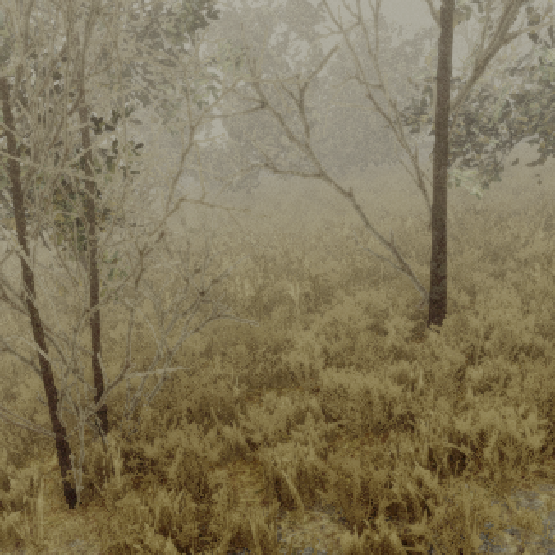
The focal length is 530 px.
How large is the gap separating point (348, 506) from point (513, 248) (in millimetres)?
6813

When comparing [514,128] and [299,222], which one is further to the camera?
[299,222]

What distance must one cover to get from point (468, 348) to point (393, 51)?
16.1m

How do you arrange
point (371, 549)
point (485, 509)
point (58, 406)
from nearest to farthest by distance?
point (485, 509) → point (371, 549) → point (58, 406)

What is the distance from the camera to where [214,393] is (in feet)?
16.1

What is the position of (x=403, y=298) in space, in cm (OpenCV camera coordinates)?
(168, 28, 720)

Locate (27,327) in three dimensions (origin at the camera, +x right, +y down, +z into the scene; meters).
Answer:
(-3.64, 0.73, 7.46)

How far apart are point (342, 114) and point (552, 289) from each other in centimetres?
1580

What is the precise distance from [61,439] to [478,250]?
7411 millimetres

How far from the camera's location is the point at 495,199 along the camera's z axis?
13.8 metres

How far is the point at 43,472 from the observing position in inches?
194

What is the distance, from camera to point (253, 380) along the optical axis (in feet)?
19.3

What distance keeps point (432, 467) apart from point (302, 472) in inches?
42.6

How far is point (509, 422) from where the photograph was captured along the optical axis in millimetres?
3930

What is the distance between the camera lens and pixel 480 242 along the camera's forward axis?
9.15 metres

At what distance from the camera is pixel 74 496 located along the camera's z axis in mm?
4373

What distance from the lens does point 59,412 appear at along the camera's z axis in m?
4.31

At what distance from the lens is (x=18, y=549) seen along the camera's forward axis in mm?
3855

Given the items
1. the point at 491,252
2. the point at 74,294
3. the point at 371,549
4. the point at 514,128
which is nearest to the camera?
the point at 371,549

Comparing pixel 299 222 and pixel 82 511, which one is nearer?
pixel 82 511

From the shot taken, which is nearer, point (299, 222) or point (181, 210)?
point (181, 210)

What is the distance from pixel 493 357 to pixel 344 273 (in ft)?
10.4

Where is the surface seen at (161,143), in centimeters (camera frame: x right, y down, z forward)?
(-392, -449, 1748)
